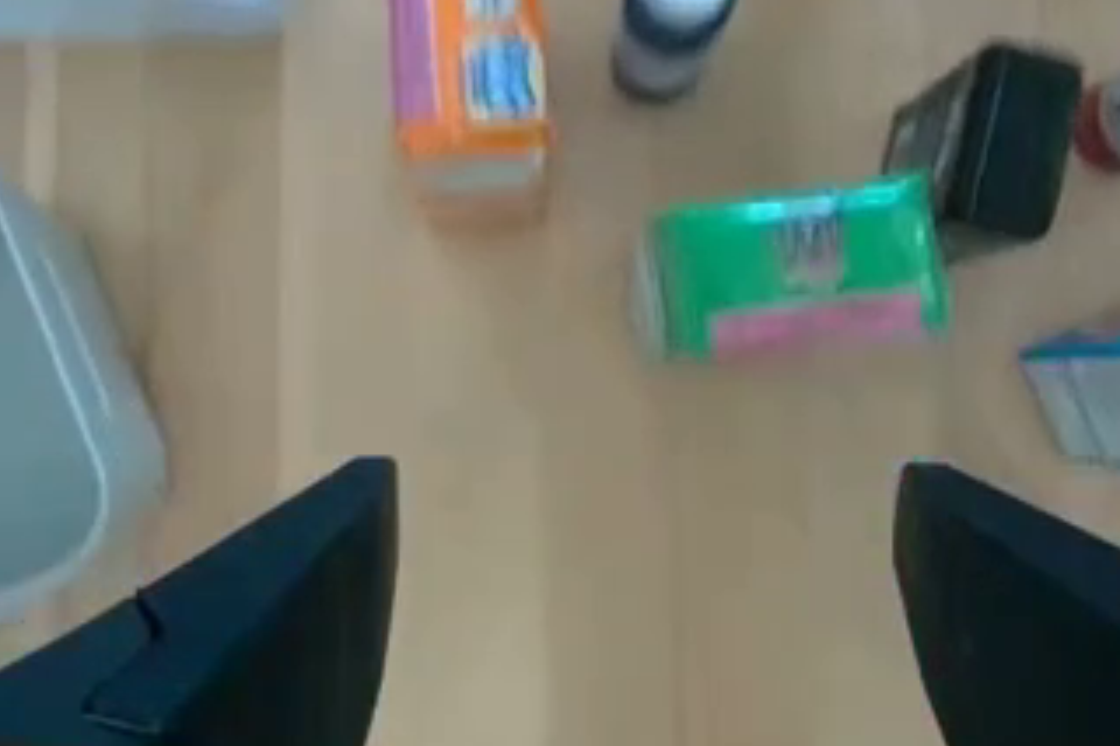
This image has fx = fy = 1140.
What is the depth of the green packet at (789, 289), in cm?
28.7
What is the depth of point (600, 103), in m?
0.41
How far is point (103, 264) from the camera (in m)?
0.41
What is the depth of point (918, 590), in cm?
10.0
